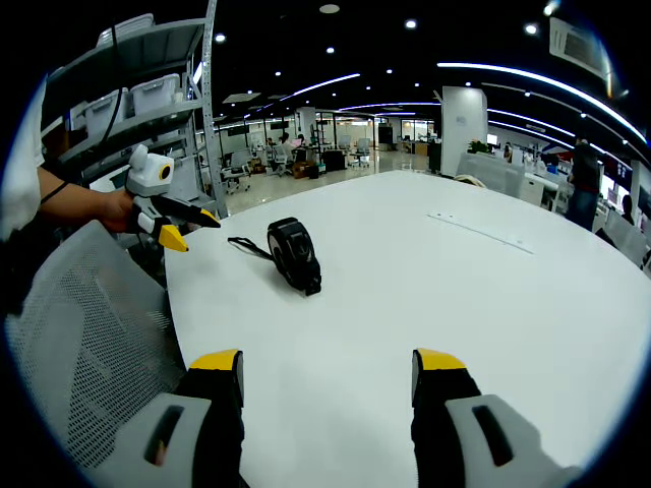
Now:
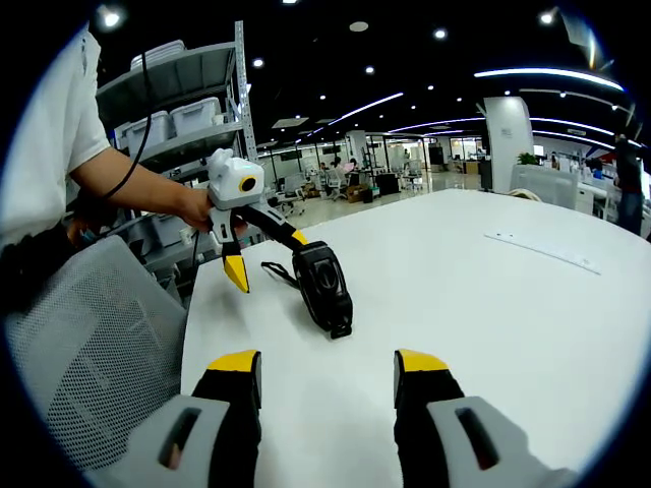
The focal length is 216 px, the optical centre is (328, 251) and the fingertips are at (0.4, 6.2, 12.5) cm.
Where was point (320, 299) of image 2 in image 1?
[296, 264]
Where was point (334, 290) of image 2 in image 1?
[306, 256]
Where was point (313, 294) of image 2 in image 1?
[290, 260]
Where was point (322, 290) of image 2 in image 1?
[298, 256]
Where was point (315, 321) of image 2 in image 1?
[290, 283]
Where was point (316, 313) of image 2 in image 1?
[292, 276]
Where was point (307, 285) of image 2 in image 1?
[284, 253]
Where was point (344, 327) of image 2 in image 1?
[314, 285]
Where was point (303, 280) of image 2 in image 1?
[280, 249]
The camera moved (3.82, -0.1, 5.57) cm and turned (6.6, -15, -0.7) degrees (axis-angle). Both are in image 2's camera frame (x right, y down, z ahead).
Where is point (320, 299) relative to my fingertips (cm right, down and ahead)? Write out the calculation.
Same point in image 1: (296, 264)
Lens distortion: small
Corrected for the turn = (296, 264) rotated by (-6.6, 15, 0.7) degrees = (353, 289)
Shift in x = 353 - 320 = 33 px
Pixels from centre = 353 - 328 = 25 px
Depth = (focal length × move right - pixels from centre × move ahead) / shift = (216 × 3.82 - 25 × 5.57) / 33 = (825.12 - 139.25) / 33 = 685.87 / 33 = 20.8 cm
Right of the camera = (x - centre x) × depth / focal length = (320 - 328) × 20.8 / 216 = -0.8 cm
Down from the camera = (y - centre y) × depth / focal length = (299 - 251) × 20.8 / 216 = 4.6 cm
From the fingertips = (right, down, depth) - fingertips = (-0.8, 4.6, 20.8) - (0.4, 6.2, 12.5) = (-1.2, -1.6, 8.3) cm
Between the fingers? no
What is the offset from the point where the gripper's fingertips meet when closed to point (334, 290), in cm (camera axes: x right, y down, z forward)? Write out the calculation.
Same point in image 1: (306, 256)
Lens distortion: small
Corrected for the turn = (306, 256) rotated by (-6.6, 15, 0.7) degrees = (363, 281)
Shift in x = 363 - 334 = 29 px
Pixels from centre = 363 - 328 = 35 px
Depth = (focal length × move right - pixels from centre × move ahead) / shift = (216 × 3.82 - 35 × 5.57) / 29 = (825.12 - 194.95) / 29 = 630.17 / 29 = 21.7 cm
Right of the camera = (x - centre x) × depth / focal length = (334 - 328) × 21.7 / 216 = 0.6 cm
Down from the camera = (y - centre y) × depth / focal length = (290 - 251) × 21.7 / 216 = 3.9 cm
From the fingertips = (right, down, depth) - fingertips = (0.6, 3.9, 21.7) - (0.4, 6.2, 12.5) = (0.2, -2.3, 9.2) cm
Between the fingers? no
